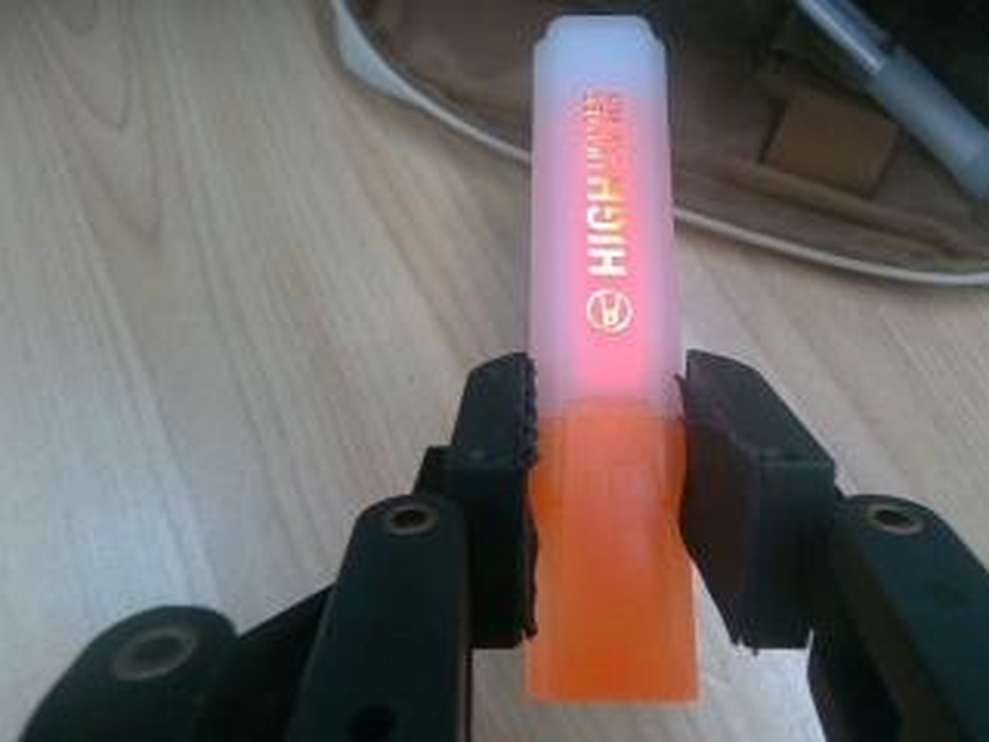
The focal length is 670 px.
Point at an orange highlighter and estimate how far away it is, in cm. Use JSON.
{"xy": [610, 650], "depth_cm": 7.5}
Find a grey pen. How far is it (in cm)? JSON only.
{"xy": [962, 143], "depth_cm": 15.6}
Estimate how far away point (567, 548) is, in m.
0.08
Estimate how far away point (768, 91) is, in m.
0.17
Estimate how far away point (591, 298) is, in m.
0.09
